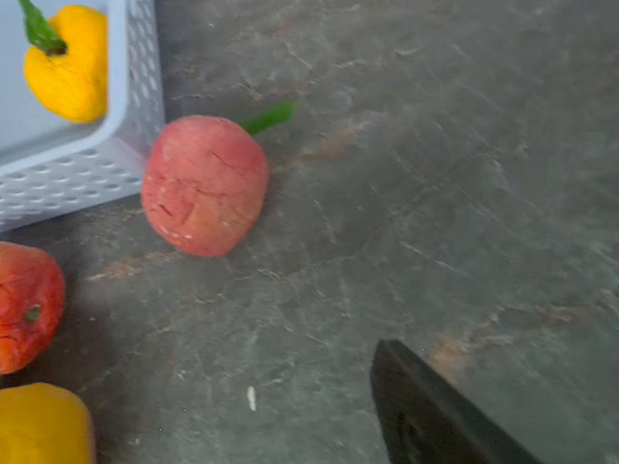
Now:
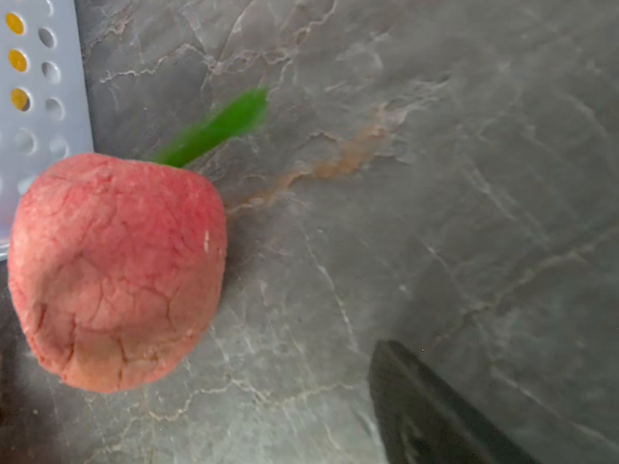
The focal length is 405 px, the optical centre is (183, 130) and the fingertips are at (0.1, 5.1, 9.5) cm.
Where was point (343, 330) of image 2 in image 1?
[327, 232]
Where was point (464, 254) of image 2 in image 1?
[388, 189]
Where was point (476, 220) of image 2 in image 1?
[393, 174]
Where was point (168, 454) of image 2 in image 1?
[207, 324]
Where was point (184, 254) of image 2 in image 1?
[257, 165]
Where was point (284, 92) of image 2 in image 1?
[299, 112]
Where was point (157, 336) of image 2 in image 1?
[237, 208]
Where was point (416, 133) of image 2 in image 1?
[367, 134]
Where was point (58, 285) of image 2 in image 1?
[195, 166]
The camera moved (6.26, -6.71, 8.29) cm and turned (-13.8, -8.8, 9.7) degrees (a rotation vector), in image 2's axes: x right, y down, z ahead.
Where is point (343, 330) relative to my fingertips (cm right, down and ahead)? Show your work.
Match in image 1: (327, 232)
Lens distortion: small
With the camera's turn undone = (327, 232) rotated by (13.8, 8.8, -9.7) degrees = (405, 104)
Parallax in y = 104 - 330 = -226 px
Pixels from centre = 104 - 130 = -26 px
Depth = (focal length · move down - pixels from centre · move ahead) / parallax = (405 · (-6.71) - (-26) · 8.29) / (-226) = (-2717.55 - (-215.54)) / (-226) = -2502.01 / (-226) = 11.1 cm
Right of the camera ≈ 4.4 cm
Down from the camera ≈ 5.1 cm
From the fingertips = (right, down, depth) - fingertips = (4.4, 5.1, 11.1) - (0.1, 5.1, 9.5) = (4.3, 0.0, 1.6) cm
Between the fingers? maybe
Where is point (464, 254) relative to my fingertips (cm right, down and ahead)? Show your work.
Match in image 1: (388, 189)
Lens distortion: small
With the camera's turn undone = (388, 189) rotated by (13.8, 8.8, -9.7) degrees = (474, 47)
Parallax in y = 47 - 254 = -207 px
Pixels from centre = 47 - 130 = -83 px
Depth = (focal length · move down - pixels from centre · move ahead) / parallax = (405 · (-6.71) - (-83) · 8.29) / (-207) = (-2717.55 - (-688.07)) / (-207) = -2029.48 / (-207) = 9.8 cm
Right of the camera ≈ 6.9 cm
Down from the camera ≈ 2.8 cm
From the fingertips = (right, down, depth) - fingertips = (6.9, 2.8, 9.8) - (0.1, 5.1, 9.5) = (6.8, -2.3, 0.3) cm
Between the fingers? no
